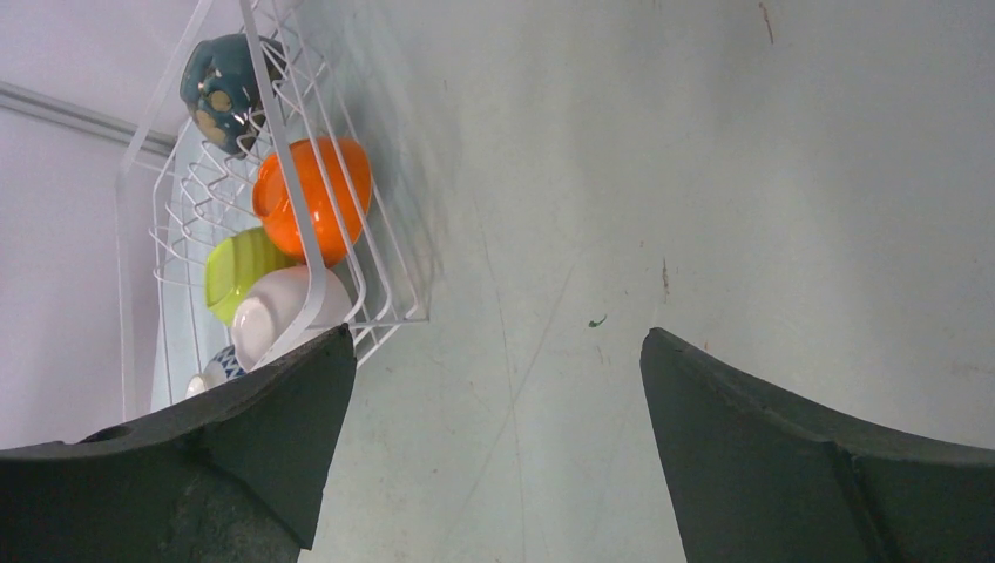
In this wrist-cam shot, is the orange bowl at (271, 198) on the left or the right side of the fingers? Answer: left
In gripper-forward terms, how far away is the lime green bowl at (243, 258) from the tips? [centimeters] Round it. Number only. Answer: 21
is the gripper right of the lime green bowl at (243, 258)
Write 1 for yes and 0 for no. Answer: 1
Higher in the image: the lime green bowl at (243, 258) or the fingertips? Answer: the lime green bowl at (243, 258)
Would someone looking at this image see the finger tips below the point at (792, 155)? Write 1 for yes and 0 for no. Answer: 1
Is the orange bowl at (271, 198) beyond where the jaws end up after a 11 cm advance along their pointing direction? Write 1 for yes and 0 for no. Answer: 1
